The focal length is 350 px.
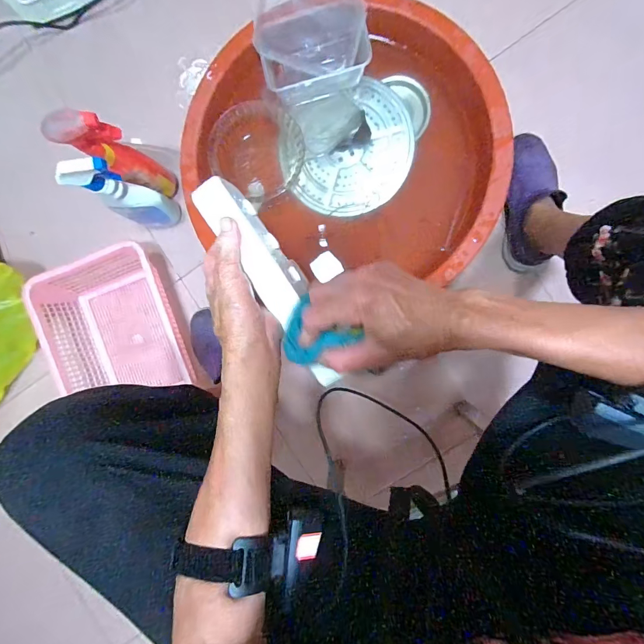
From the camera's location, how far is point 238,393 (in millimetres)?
287

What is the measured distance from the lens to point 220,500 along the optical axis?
0.867ft

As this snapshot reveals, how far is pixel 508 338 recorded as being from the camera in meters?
0.25

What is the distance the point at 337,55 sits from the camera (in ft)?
1.89

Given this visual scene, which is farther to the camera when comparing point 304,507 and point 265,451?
point 304,507

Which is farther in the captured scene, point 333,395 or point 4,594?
point 4,594

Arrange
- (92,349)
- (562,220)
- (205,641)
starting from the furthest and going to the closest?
(92,349)
(562,220)
(205,641)

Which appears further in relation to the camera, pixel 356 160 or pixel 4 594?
pixel 4 594

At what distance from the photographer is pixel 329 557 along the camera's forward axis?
1.114 feet

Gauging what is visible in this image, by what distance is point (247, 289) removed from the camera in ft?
1.00

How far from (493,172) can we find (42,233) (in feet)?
3.46

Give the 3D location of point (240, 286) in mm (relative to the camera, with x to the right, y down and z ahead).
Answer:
(-70, -31, 301)

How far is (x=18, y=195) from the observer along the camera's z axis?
0.86m

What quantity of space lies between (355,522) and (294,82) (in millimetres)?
660

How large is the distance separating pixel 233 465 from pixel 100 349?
63.3 centimetres

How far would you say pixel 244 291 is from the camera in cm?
30.2

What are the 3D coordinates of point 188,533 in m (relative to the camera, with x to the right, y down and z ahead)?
(-0.100, 0.159, 0.263)

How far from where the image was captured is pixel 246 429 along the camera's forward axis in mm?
281

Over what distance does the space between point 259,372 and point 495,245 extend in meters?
0.58

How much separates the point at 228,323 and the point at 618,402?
0.978 ft

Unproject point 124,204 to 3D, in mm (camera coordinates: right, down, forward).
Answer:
(-345, -205, 610)

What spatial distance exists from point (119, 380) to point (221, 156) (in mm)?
507

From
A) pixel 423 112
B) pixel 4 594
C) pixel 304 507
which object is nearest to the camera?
pixel 304 507
